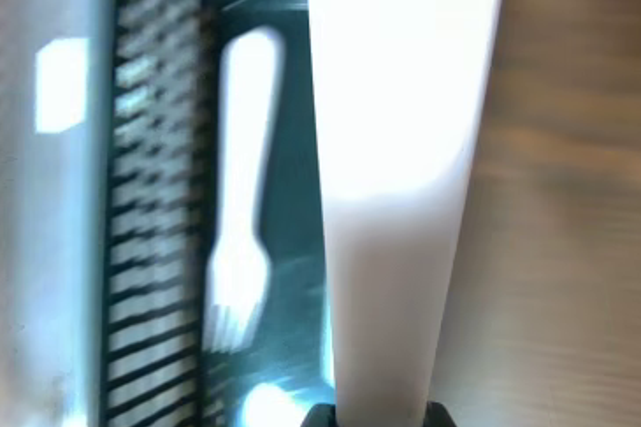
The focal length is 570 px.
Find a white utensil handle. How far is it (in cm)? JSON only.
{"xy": [257, 50], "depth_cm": 28.1}
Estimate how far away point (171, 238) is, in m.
0.261
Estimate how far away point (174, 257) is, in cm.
26.5
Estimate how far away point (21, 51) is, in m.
0.307
